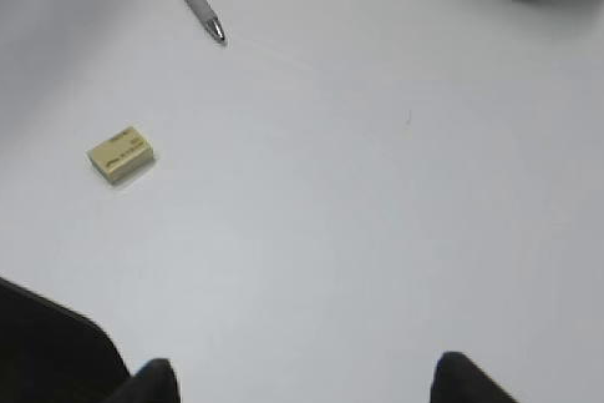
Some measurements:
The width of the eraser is 0.03 m.
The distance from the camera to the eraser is 0.36 m.
